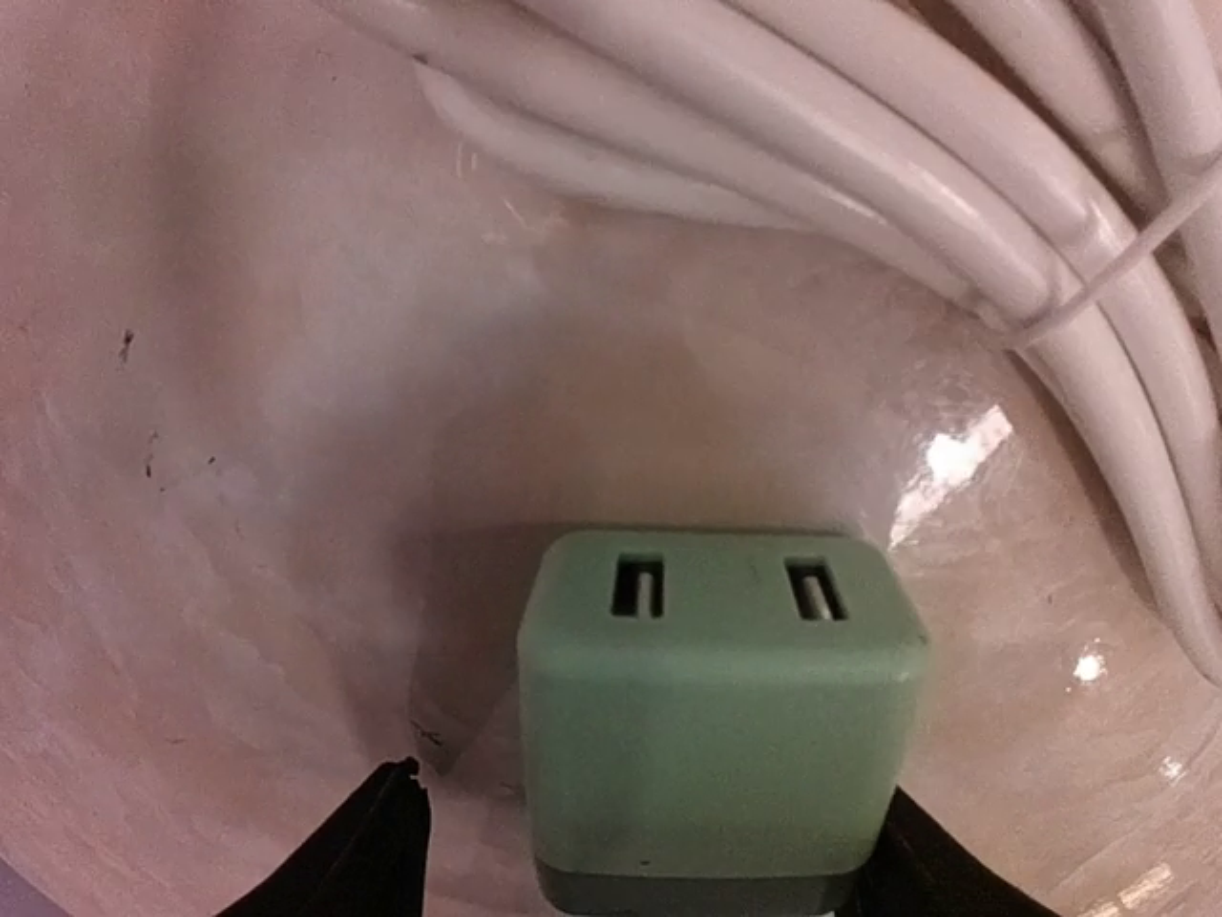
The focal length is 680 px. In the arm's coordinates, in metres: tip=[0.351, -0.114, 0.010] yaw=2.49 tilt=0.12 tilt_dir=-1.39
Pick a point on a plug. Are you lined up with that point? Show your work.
Plug: at (722, 682)
Spot straight below the gripper: (623, 780)
Error right in the picture ≈ 0.011 m
Error up in the picture ≈ 0.043 m
Picture right, in the arm's axes = (cos(yaw), sin(yaw)) = (cos(2.49), sin(2.49)) = (-0.795, 0.606)
Picture up, in the arm's axes = (-sin(yaw), cos(yaw)) = (-0.606, -0.795)
Move = error right × picture right + error up × picture up = 0.011 × (-0.795, 0.606) + 0.043 × (-0.606, -0.795) = (-0.035, -0.028) m
Target = tip + move = (0.351, -0.114) + (-0.035, -0.028) = (0.316, -0.142) m
Distance to move = √((-0.035)² + (-0.028)²) = 0.045 m
Lined up (within 0.02 m)? 0.045 ≥ 0.02, so no
